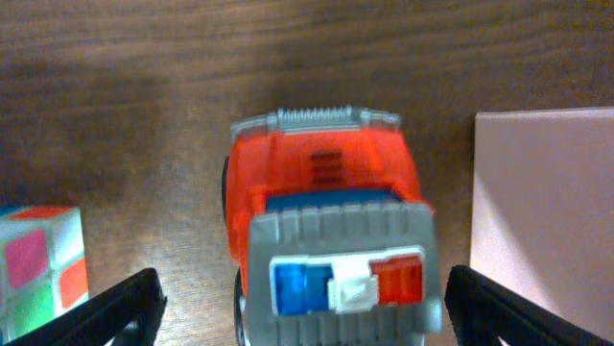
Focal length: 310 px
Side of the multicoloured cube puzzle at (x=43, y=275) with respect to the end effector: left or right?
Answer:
Left.
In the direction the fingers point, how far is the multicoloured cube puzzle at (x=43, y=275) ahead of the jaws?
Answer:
~0.9 cm.
